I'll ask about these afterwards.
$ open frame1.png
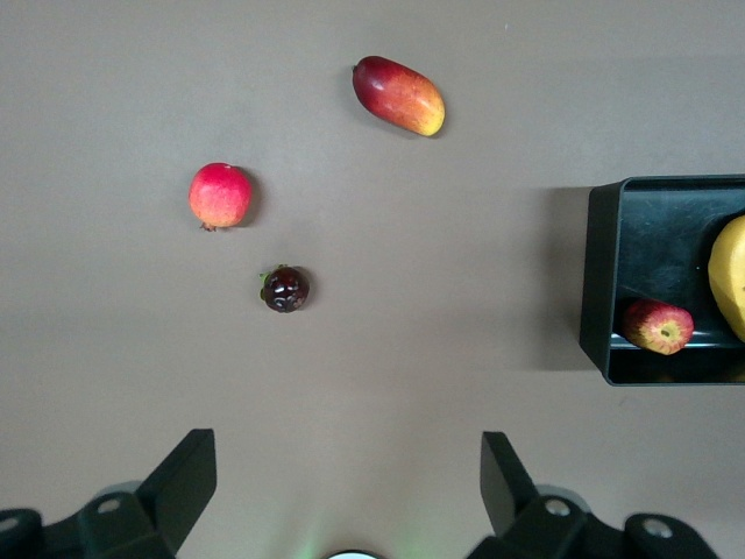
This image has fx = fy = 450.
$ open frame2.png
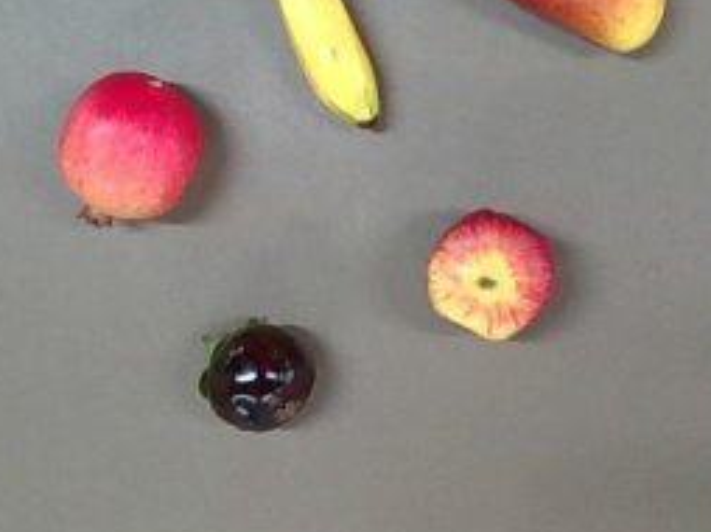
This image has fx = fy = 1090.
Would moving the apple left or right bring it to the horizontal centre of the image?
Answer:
Left
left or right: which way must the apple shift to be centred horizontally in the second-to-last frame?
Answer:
Left
